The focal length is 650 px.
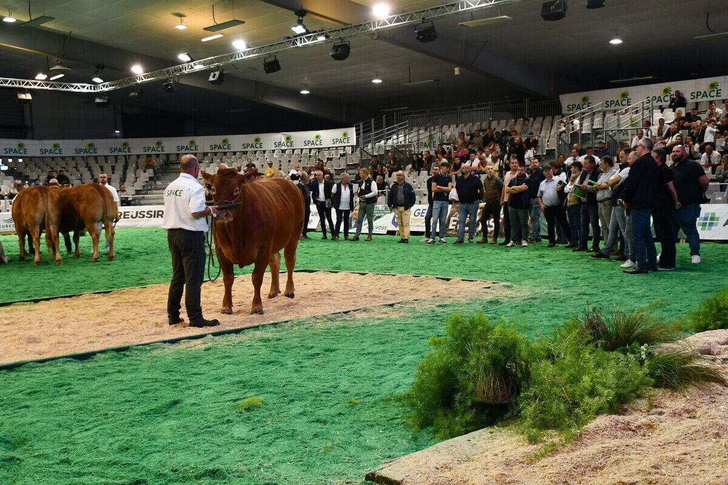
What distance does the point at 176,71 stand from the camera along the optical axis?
27688 mm

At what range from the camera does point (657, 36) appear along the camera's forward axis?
2547 cm

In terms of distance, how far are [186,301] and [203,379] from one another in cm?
216

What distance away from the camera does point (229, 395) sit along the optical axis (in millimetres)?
4438

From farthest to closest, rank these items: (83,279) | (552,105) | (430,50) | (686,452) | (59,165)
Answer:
1. (59,165)
2. (552,105)
3. (430,50)
4. (83,279)
5. (686,452)

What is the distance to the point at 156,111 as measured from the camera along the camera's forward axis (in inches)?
1753

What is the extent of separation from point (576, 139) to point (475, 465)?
927 inches

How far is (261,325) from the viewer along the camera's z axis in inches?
267

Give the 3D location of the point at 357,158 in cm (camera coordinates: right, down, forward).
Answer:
(-32, -427, 3297)

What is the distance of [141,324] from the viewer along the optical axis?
7141 mm

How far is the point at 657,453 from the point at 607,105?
27.5 metres

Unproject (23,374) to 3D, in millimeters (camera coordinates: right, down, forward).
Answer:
(-2668, 1038, 5082)

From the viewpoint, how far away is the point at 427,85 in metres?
35.5

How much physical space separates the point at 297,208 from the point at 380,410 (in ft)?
17.5

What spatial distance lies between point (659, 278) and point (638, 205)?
3.73ft

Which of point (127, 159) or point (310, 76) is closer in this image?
point (310, 76)

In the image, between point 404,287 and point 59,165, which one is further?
point 59,165

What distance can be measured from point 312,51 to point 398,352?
950 inches

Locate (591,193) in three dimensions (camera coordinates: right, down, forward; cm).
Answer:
(450, -97, 1284)

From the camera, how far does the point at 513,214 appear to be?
15.4 metres

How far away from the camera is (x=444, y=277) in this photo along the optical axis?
32.9ft

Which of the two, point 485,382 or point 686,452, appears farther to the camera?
point 485,382

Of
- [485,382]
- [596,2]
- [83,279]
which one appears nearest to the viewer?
[485,382]
